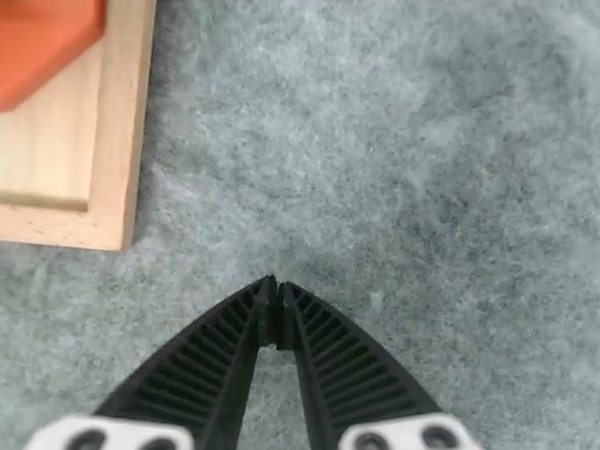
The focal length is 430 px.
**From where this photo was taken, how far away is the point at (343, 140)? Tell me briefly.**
0.134 m, roughly.

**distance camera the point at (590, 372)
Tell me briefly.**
Roughly 0.146 m from the viewpoint.

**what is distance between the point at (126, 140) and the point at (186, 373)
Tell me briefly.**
About 0.065 m, straight-line.

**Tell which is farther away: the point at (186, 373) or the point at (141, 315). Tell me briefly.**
Farther: the point at (141, 315)

